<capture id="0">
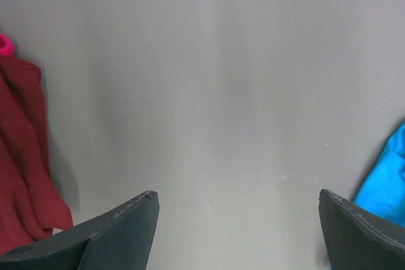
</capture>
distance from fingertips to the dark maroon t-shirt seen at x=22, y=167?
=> Distance is 187 millimetres.
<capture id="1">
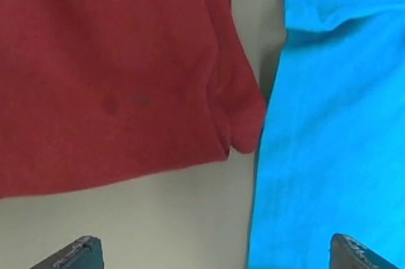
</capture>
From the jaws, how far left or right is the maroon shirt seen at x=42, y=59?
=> For the maroon shirt seen at x=42, y=59: 97 millimetres to the left.
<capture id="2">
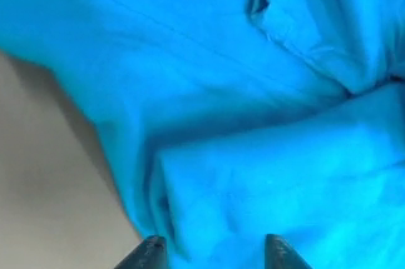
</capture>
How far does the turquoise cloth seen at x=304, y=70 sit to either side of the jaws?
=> Roughly 35 millimetres to the right for the turquoise cloth seen at x=304, y=70.
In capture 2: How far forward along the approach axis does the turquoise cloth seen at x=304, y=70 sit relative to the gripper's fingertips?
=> Estimated 76 millimetres.
